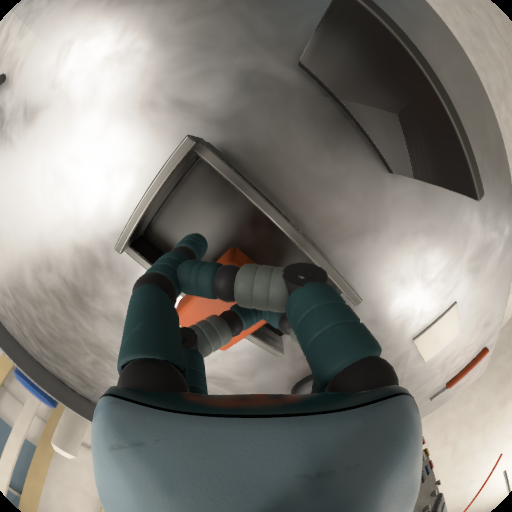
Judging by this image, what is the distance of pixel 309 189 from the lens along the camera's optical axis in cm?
15.9

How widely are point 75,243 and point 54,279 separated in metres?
0.101

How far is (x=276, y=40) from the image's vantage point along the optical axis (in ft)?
0.328

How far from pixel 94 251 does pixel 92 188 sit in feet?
0.232

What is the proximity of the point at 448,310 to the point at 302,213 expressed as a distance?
0.302 metres

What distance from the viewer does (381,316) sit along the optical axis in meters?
0.226

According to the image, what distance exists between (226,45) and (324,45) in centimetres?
8.2

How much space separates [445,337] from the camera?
260 millimetres

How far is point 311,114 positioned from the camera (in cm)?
13.0

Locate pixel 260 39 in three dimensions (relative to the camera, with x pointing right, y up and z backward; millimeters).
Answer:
(3, 167, -100)

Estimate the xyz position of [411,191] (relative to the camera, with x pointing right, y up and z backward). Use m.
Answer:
(0.148, 0.061, -0.155)

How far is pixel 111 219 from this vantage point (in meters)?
0.167

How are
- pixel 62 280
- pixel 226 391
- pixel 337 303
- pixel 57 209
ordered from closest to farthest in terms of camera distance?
pixel 337 303, pixel 57 209, pixel 62 280, pixel 226 391

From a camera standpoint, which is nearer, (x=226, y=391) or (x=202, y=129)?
(x=202, y=129)

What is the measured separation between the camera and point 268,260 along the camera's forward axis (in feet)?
0.572

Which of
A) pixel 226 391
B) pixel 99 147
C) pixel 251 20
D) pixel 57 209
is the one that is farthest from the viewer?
pixel 226 391

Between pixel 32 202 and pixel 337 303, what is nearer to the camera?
pixel 337 303

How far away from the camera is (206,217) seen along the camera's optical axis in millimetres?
157

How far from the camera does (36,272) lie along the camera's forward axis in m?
0.199

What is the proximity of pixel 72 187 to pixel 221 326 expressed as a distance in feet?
0.679

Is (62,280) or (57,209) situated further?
(62,280)

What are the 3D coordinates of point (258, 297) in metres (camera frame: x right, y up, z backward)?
(0.001, -0.015, -0.076)

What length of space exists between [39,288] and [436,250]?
58.1 centimetres
